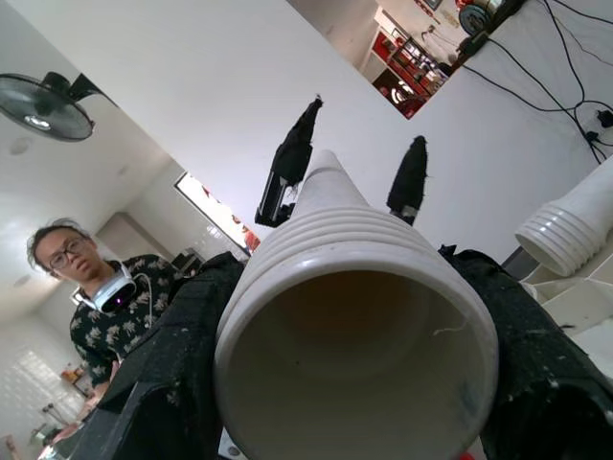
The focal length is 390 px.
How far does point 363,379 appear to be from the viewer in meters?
0.089

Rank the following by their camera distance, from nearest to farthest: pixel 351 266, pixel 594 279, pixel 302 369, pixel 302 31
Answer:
pixel 351 266 → pixel 302 369 → pixel 594 279 → pixel 302 31

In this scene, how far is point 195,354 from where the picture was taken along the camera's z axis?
62mm

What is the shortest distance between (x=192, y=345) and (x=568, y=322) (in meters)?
0.279

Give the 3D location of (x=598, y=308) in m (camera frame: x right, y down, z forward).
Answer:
(0.189, 0.053, 0.250)

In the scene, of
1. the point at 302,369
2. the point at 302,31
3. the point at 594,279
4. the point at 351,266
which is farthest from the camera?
the point at 302,31

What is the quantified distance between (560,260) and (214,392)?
0.966 ft

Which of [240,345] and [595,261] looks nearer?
[240,345]

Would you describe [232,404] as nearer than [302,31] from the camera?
Yes

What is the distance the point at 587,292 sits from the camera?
0.260m

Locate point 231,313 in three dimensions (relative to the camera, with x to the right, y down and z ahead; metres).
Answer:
(-0.012, 0.015, 0.065)

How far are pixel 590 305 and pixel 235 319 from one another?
279 mm

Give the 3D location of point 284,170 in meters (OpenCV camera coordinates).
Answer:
(-0.012, -0.033, 0.232)

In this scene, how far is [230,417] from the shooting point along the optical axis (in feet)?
0.221

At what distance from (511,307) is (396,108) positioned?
1267 millimetres

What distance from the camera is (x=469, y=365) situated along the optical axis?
0.225ft

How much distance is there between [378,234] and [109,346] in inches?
54.43

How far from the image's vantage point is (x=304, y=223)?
3.01 inches

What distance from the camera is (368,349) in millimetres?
95

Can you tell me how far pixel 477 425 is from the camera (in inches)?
2.57

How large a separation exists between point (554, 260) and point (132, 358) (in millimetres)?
304

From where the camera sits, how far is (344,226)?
71 mm

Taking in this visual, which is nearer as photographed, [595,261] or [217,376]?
[217,376]
